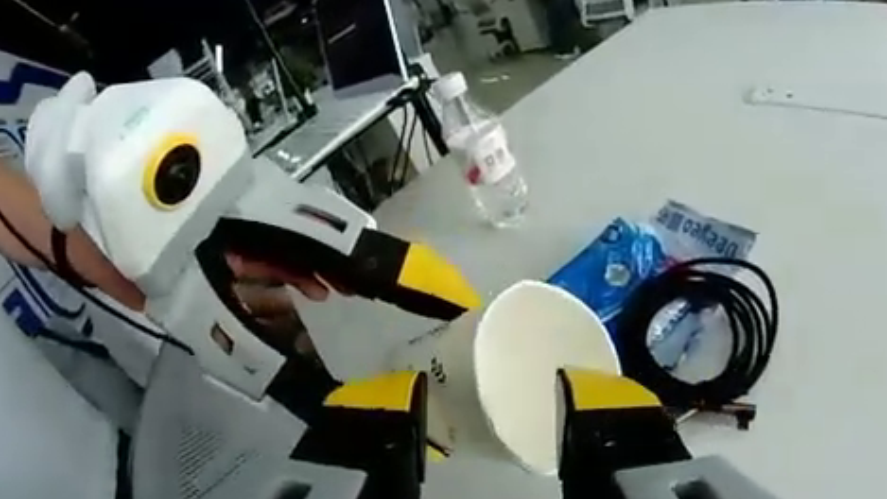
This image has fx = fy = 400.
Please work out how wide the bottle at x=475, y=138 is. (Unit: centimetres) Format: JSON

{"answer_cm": 5.5}

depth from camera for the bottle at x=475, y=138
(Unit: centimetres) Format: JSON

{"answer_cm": 38.8}

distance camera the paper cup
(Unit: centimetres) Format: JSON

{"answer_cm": 10.6}

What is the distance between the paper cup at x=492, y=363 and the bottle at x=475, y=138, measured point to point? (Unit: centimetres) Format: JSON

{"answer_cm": 29.9}

